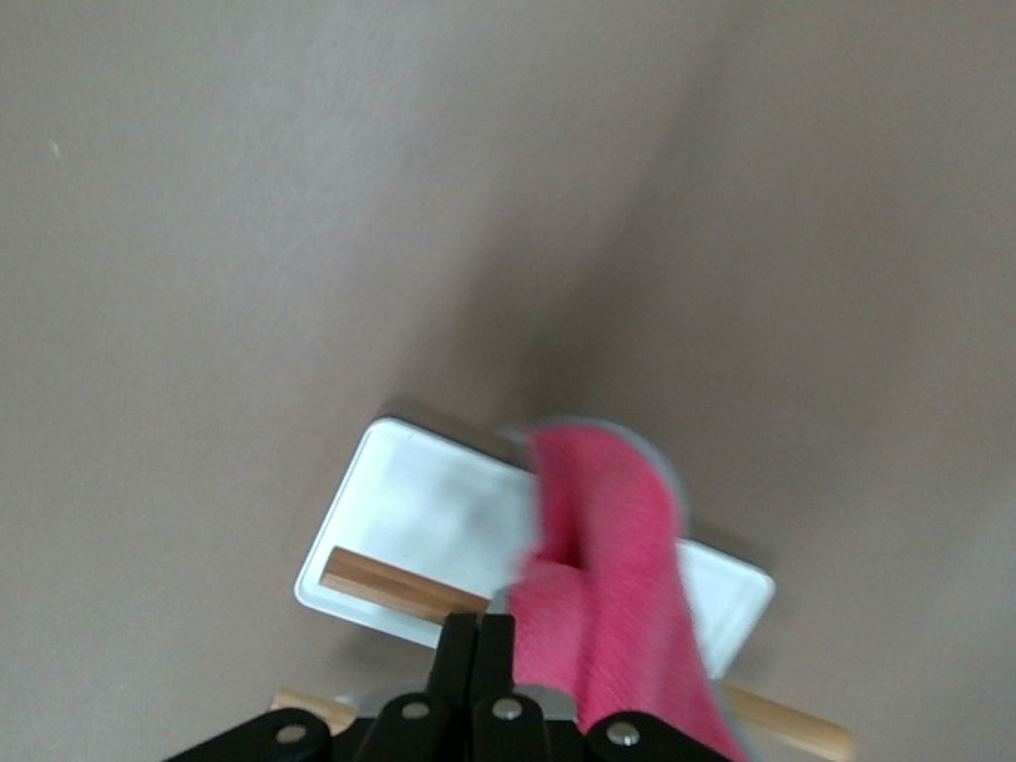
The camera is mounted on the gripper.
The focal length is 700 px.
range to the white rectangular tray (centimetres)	34.6
